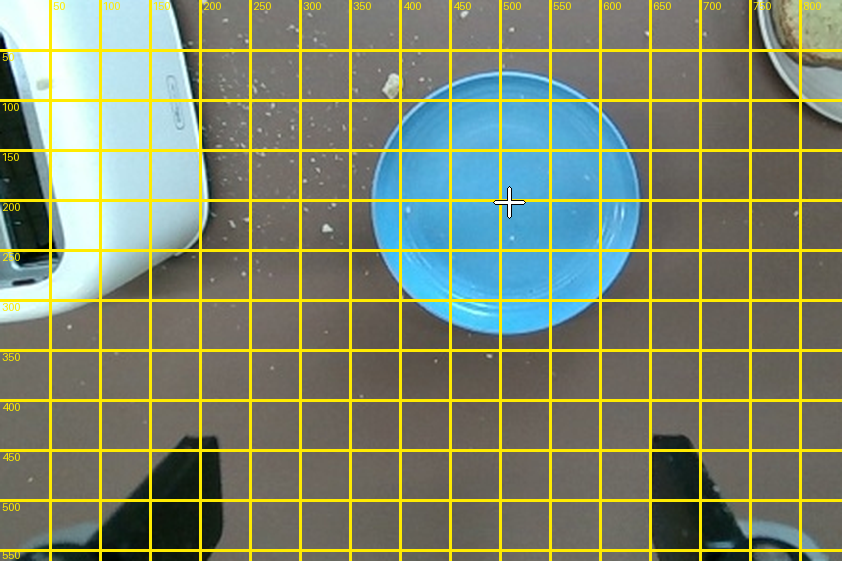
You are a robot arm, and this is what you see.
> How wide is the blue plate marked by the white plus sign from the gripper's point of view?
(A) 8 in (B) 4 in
(A)
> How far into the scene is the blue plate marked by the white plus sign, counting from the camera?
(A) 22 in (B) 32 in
(A)
